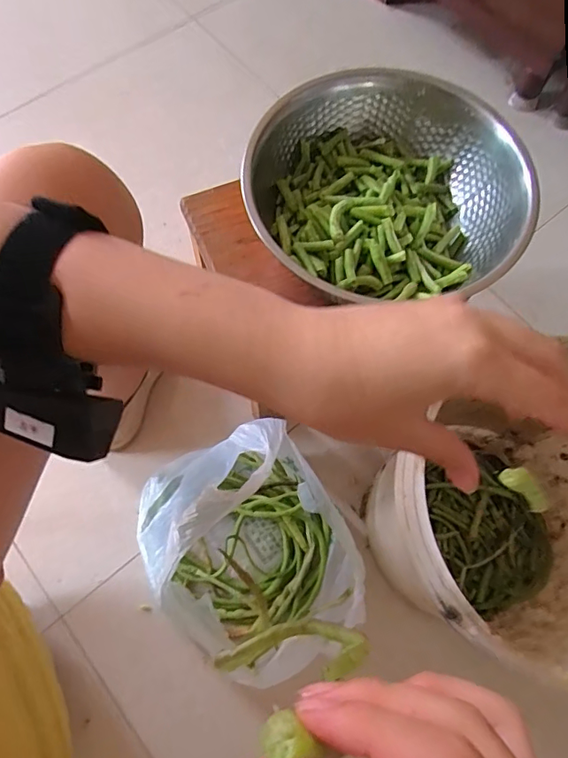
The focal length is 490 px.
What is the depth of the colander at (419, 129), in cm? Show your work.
Endpoints: (239, 185), (539, 185)
Actual size ≈ 27.5 cm
Size in pixels = 539 − 239 = 300 px
Distance from the camera = focal length × actual size / size in pixels = 490 × 27.5 / 300 = 44.9 cm
